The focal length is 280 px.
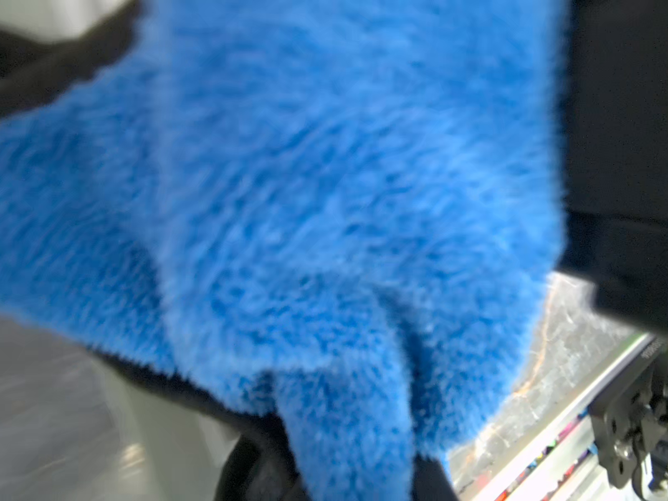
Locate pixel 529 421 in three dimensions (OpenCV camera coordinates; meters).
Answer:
(0.126, 0.103, 0.170)

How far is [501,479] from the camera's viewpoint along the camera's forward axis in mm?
162

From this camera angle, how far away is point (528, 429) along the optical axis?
0.17 m

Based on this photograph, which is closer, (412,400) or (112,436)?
(412,400)

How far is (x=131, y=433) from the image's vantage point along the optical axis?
9.9cm

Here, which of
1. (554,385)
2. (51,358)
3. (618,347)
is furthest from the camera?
(618,347)

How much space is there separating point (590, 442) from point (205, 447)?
0.871ft

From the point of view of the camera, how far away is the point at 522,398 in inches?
6.54

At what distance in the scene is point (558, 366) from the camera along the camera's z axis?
176mm

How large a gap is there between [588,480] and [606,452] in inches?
0.95

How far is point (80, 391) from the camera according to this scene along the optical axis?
0.312ft

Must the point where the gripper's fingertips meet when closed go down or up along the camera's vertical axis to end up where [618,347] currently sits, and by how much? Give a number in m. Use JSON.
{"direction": "down", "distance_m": 0.023}

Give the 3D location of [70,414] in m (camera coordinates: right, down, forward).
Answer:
(-0.080, 0.047, 0.094)

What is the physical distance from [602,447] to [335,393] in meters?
0.27

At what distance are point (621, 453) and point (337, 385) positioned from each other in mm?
282

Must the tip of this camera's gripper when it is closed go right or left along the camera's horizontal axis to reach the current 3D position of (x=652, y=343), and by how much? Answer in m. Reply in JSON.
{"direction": "right", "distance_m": 0.251}

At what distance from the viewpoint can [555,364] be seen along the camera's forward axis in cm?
17.5

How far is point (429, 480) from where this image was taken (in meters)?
0.06

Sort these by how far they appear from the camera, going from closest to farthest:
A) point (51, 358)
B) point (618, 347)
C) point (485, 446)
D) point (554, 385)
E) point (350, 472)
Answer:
point (350, 472) → point (51, 358) → point (485, 446) → point (554, 385) → point (618, 347)

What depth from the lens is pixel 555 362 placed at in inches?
6.90

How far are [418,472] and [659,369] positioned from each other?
0.28m

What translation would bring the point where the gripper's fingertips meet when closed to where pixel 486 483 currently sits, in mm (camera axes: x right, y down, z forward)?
(80, 78, 62)

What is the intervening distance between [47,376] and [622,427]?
13.11 inches

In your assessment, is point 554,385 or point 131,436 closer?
point 131,436

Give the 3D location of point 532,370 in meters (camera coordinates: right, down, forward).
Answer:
(0.126, 0.071, 0.167)

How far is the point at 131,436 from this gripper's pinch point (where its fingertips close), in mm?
76
